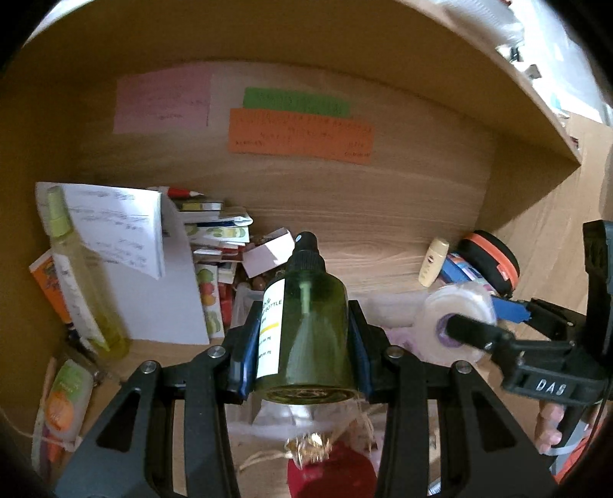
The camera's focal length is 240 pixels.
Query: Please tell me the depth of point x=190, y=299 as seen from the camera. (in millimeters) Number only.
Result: 231
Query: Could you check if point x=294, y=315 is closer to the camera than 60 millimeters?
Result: Nope
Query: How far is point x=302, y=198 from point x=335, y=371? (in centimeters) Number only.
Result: 29.3
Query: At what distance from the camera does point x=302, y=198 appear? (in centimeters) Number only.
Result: 34.0
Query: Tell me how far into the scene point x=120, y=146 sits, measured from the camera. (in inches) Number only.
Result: 9.1
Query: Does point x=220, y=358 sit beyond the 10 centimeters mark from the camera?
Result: Nope
